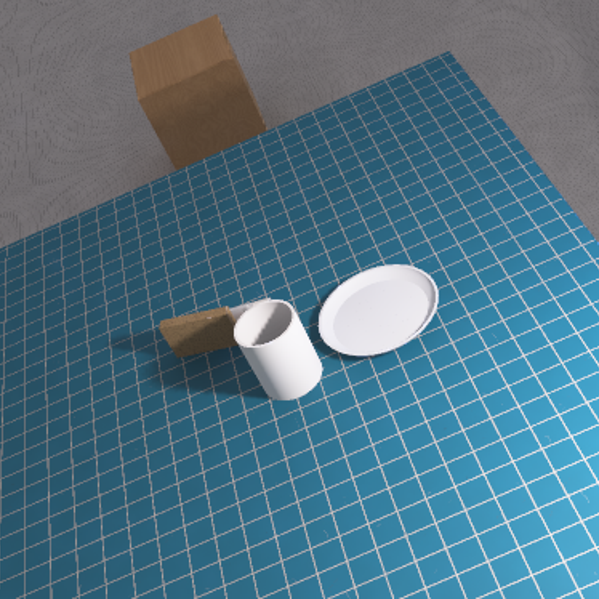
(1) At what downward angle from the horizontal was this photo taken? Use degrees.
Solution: 39
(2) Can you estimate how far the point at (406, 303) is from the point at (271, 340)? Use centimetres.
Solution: 15
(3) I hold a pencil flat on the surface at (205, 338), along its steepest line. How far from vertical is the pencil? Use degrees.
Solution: 0
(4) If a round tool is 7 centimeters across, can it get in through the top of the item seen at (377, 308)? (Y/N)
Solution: Y.
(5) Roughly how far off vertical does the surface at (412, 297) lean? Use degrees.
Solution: 90
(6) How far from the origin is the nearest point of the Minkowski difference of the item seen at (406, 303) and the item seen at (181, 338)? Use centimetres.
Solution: 10
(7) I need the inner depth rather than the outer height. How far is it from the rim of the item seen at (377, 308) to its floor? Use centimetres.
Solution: 1
